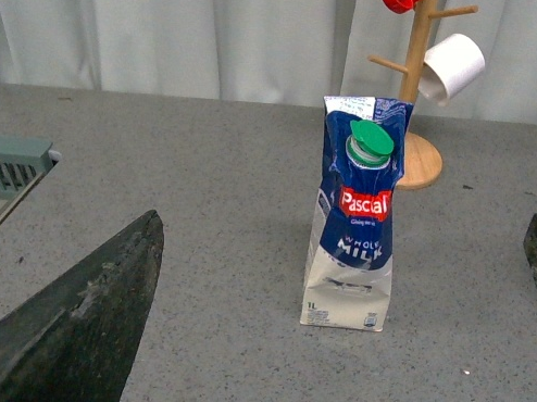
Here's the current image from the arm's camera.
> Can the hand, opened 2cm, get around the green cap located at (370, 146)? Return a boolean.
false
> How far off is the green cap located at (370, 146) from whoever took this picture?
284mm
